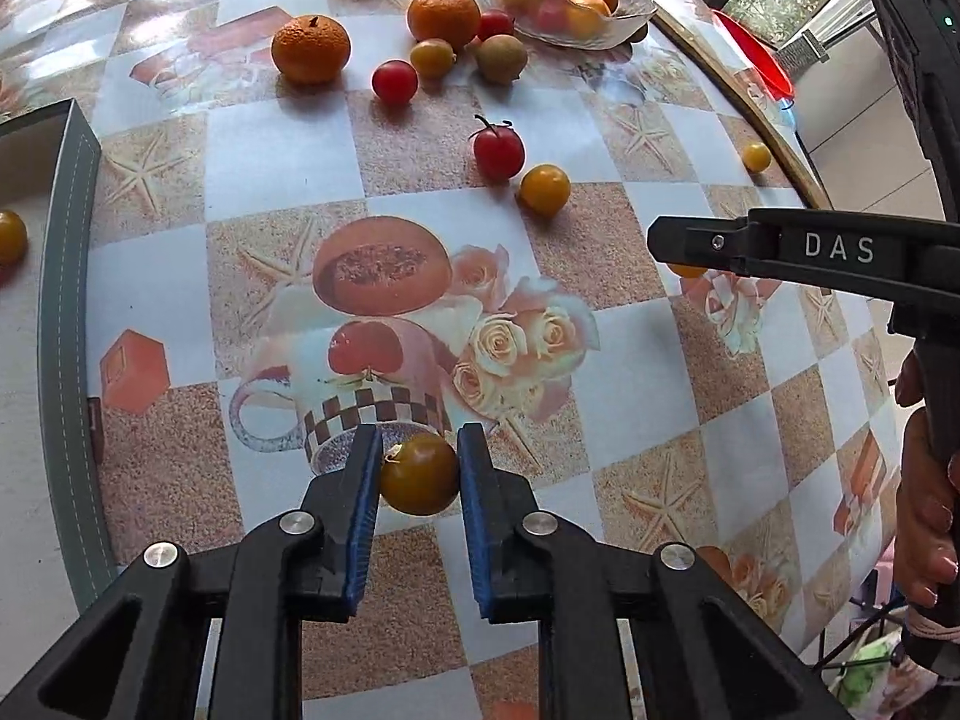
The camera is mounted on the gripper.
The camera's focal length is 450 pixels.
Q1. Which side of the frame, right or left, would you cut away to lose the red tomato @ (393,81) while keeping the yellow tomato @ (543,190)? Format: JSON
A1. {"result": "left"}

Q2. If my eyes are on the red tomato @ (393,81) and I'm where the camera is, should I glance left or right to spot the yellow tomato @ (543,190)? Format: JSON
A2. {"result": "right"}

